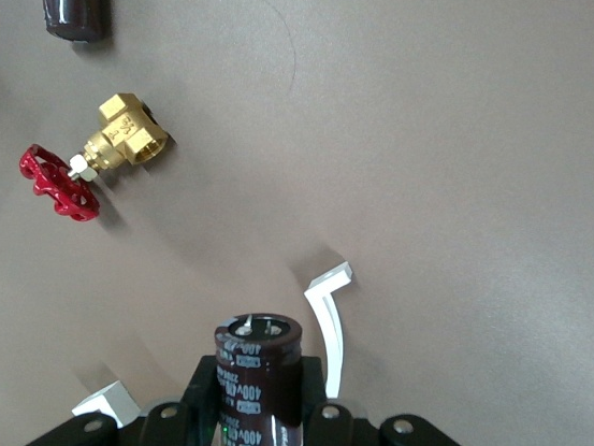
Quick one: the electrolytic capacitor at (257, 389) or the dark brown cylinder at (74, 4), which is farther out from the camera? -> the dark brown cylinder
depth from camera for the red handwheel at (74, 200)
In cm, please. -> around 22.9 cm
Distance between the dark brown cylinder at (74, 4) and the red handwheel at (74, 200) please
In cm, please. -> around 10.8 cm
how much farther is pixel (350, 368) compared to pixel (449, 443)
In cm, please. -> around 15.1 cm
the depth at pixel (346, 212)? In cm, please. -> around 24.4 cm
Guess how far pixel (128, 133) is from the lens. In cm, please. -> around 23.3 cm
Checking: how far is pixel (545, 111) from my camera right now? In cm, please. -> around 22.3 cm
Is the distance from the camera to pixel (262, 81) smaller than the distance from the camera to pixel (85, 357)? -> yes
